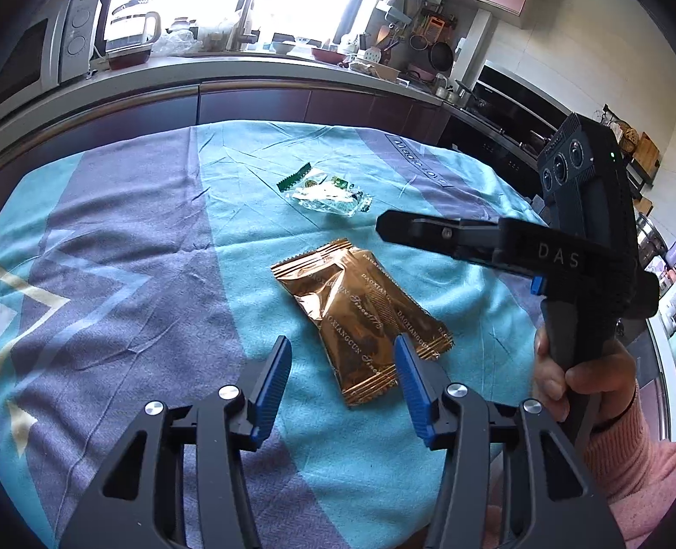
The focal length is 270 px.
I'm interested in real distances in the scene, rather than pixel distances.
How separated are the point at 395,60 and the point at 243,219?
188.2 centimetres

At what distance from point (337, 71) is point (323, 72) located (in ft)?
0.198

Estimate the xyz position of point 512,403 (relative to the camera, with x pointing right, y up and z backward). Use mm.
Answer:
(131, -98, -150)

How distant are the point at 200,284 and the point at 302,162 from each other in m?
0.201

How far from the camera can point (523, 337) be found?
199mm

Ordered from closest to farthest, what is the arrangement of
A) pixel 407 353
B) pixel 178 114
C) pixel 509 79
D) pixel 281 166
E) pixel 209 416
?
pixel 209 416 < pixel 407 353 < pixel 281 166 < pixel 178 114 < pixel 509 79

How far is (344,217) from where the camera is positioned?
0.237m

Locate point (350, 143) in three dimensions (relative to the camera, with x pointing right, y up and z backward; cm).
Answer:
(1.9, 20.0, -37.2)

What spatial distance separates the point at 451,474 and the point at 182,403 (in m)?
0.117

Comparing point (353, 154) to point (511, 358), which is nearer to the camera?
point (511, 358)

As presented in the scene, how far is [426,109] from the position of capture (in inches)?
46.46

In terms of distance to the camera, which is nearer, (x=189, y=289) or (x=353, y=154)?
(x=189, y=289)

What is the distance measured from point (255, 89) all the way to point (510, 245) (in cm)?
66.1

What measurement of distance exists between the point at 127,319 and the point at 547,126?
2067mm

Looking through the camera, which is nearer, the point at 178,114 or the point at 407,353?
the point at 407,353

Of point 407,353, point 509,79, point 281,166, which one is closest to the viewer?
point 407,353

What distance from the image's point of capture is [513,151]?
43.81 inches

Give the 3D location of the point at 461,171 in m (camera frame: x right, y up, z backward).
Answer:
(0.251, 0.211, -0.468)

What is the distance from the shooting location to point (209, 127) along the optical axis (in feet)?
0.931

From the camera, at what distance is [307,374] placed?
5.22 inches

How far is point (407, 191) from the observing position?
31.1 cm

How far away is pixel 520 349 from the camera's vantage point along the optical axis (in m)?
0.189

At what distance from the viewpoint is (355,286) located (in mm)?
156
